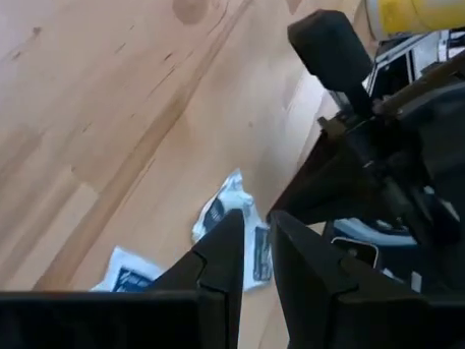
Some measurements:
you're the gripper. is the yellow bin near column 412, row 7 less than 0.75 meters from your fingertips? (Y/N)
Y
